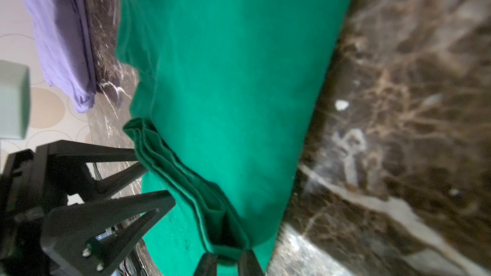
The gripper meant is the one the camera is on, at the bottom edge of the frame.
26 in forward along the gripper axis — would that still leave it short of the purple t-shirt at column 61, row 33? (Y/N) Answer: N
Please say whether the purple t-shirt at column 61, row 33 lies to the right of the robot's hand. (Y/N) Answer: N
